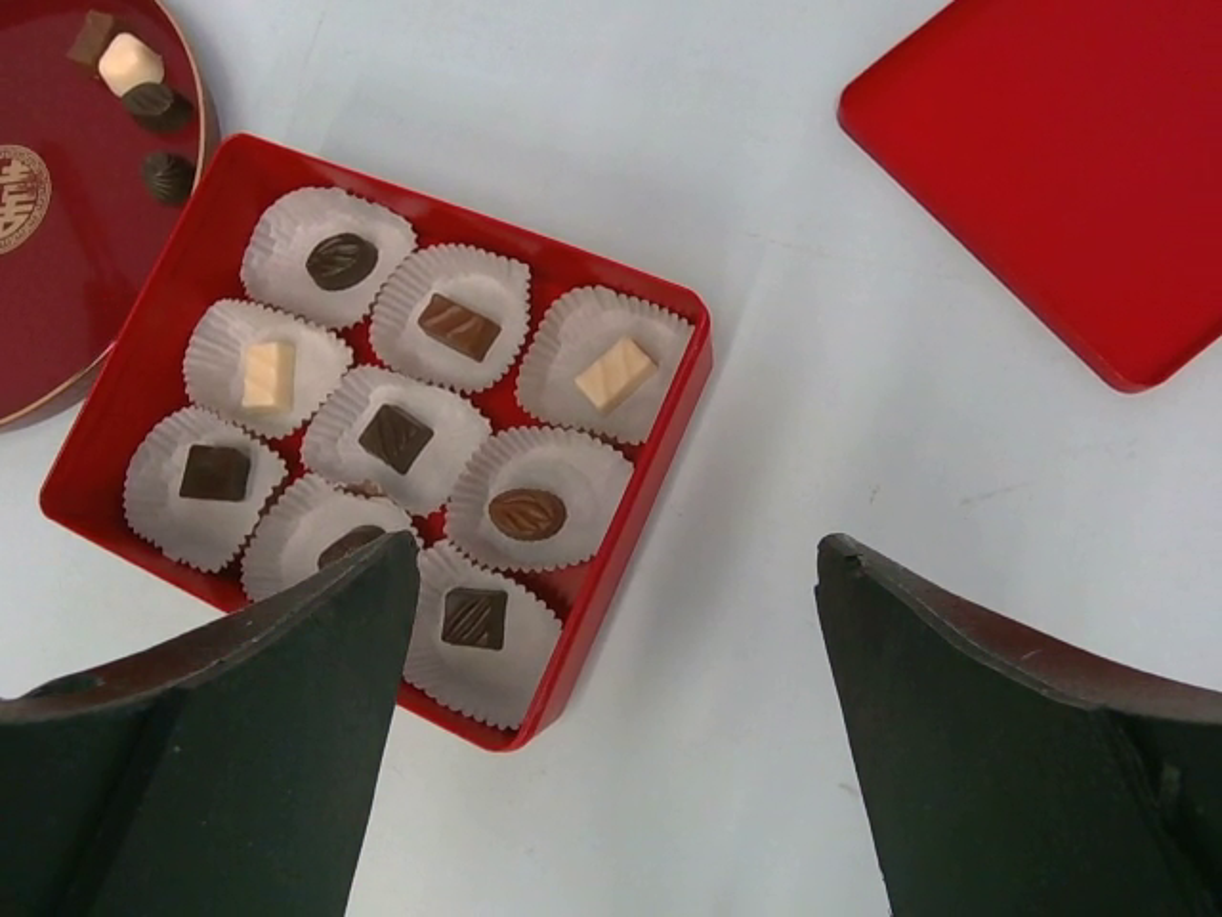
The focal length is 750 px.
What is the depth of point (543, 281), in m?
0.358
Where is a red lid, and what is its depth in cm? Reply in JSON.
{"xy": [83, 228], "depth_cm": 42.2}
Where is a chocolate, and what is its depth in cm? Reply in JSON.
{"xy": [447, 319], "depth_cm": 36.4}
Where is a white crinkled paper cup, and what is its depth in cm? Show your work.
Position in the image: (201, 533)
Endpoints: (159, 549), (233, 426)
Size in pixels = √((233 − 159)² + (549 − 426)²) = 144 px
Actual size ≈ 6.8 cm
Depth = focal length × actual size ÷ size in pixels = 750 × 6.8 ÷ 144 = 35.4 cm
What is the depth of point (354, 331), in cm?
37.4
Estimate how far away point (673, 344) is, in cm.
34.5
